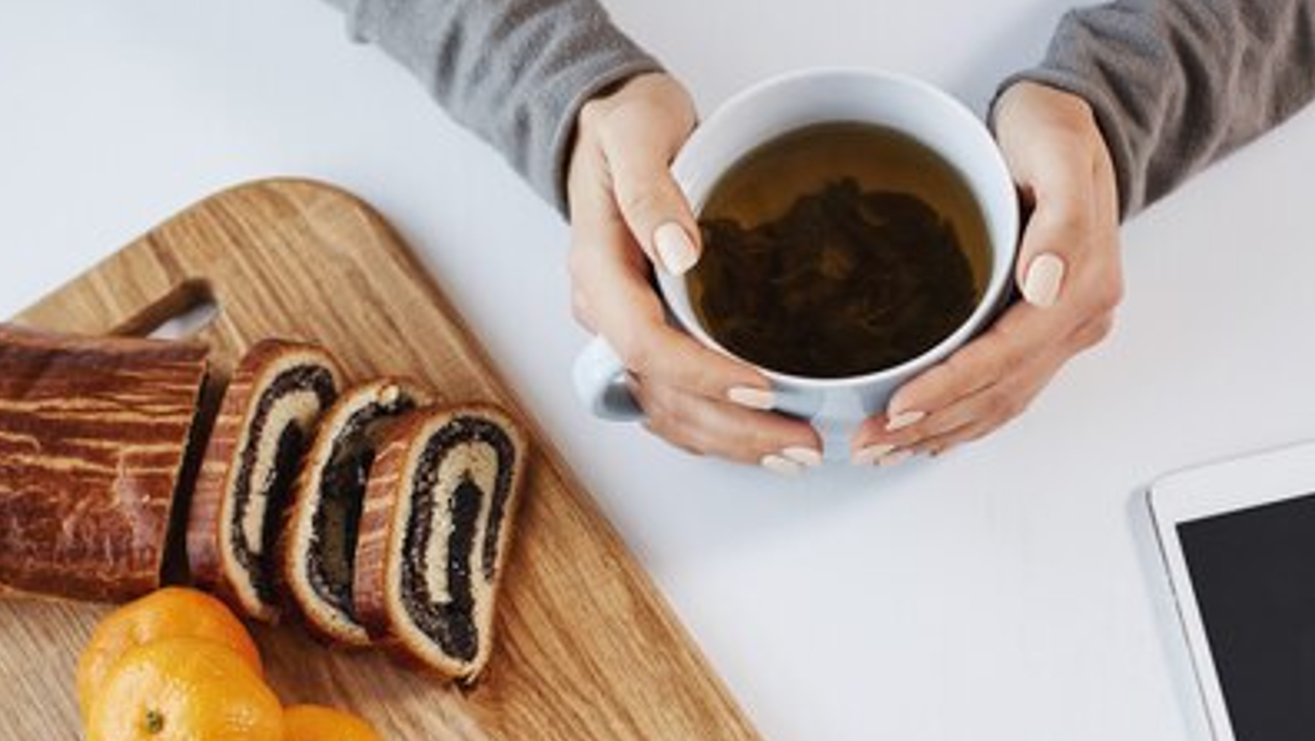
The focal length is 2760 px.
Question: Compute the depth of the cake slice @ column 439, row 533 in camera coordinates. Answer in m. A rough figure will do.
Answer: approximately 0.97 meters

Question: Compute the depth of the spot at column 107, row 181 in camera coordinates. Answer in m. A rough figure will do.
Answer: approximately 1.05 meters

Question: Compute the depth of the white ceramic mug in camera coordinates. Answer in m. A rough figure will do.
Answer: approximately 0.87 meters

Question: Compute the depth of the rolled cake loaf @ column 8, row 460 in camera coordinates. Answer in m. A rough figure will do.
Answer: approximately 0.96 meters

Question: Compute the depth of the spot at column 1100, row 496 in camera coordinates. Answer in m. A rough figure will do.
Answer: approximately 0.98 meters

